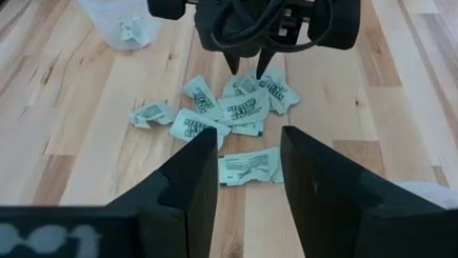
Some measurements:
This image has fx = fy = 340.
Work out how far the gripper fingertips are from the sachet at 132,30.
352 millimetres in a straight line.
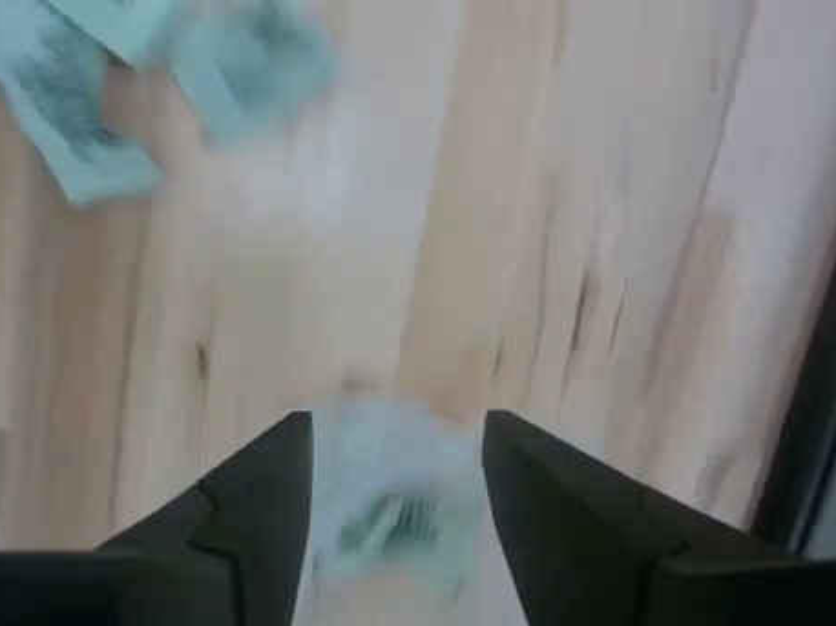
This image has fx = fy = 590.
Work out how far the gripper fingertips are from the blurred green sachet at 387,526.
146 millimetres in a straight line.
